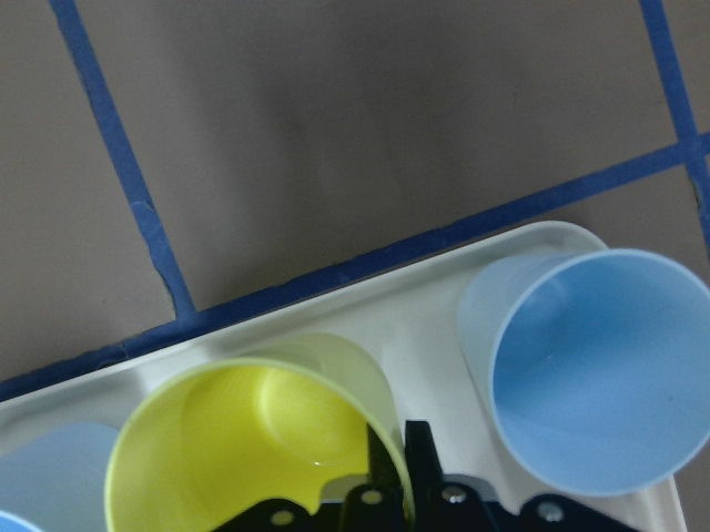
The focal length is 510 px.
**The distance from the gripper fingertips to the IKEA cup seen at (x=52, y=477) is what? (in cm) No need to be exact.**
12 cm

